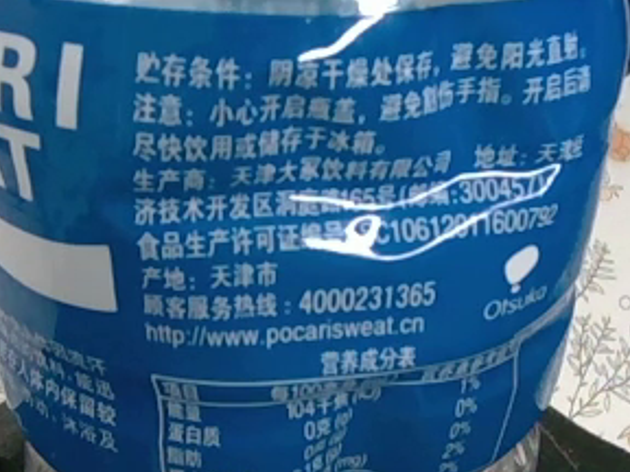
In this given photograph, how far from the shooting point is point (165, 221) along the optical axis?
60 millimetres

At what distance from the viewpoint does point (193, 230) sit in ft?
0.196

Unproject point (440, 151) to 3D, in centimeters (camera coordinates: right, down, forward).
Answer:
(0.9, -0.6, 6.2)

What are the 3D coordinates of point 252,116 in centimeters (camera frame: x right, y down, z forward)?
(-0.4, -0.8, 5.7)

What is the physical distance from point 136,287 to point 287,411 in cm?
1.6

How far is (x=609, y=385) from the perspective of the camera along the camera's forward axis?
1.236ft

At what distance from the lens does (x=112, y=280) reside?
0.204 ft

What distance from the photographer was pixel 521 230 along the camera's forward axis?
6.7 centimetres

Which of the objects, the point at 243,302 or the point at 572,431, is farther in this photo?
the point at 572,431

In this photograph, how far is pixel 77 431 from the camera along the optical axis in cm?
7.4

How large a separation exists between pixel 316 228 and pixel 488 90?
0.016m

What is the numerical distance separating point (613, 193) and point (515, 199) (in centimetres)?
37.5

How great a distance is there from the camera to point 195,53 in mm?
55

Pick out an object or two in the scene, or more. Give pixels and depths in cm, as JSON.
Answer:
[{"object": "Pocari Sweat bottle", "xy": [274, 160], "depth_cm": 5.9}]

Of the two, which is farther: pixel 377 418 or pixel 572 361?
pixel 572 361

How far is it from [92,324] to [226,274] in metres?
0.012

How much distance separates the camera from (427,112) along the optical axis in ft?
0.198
